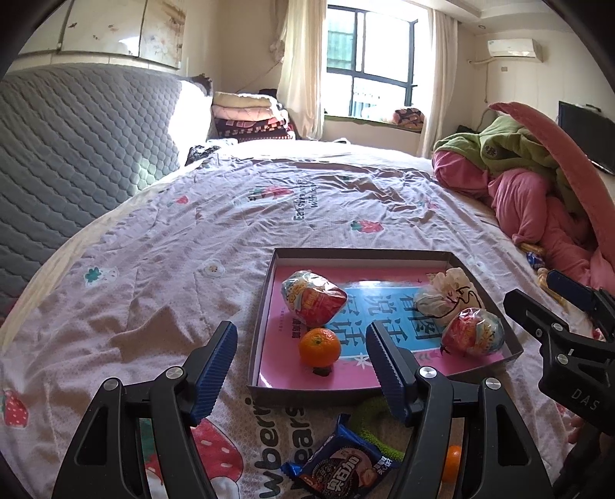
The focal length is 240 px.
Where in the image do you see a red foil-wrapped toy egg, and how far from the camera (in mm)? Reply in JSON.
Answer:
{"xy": [313, 301], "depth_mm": 243}

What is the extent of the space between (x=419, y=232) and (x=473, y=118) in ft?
10.998

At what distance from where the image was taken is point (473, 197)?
76.7 cm

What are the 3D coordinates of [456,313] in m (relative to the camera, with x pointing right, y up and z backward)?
(0.181, -0.060, -0.236)

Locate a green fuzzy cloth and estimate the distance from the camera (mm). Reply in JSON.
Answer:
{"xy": [369, 426], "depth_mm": 154}

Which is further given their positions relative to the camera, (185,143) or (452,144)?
(185,143)

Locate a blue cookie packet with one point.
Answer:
(338, 466)

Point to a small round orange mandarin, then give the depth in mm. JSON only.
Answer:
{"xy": [320, 346], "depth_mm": 208}

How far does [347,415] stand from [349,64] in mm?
3787

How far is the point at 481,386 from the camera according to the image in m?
0.060

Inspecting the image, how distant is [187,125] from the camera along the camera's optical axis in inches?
41.94

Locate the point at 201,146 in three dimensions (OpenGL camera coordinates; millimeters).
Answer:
(-579, 663, -1131)

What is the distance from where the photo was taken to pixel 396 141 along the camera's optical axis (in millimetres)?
2502

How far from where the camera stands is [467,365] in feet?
0.662

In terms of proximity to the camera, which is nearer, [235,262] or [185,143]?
[235,262]

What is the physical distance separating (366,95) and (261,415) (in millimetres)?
3777

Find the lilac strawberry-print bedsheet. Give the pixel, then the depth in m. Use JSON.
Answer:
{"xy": [173, 246], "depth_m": 0.377}

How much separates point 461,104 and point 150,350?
3691 mm

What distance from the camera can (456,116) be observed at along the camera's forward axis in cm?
218.9

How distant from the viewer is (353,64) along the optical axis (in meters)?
2.443

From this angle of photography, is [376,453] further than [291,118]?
No

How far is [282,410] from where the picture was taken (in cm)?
18.4
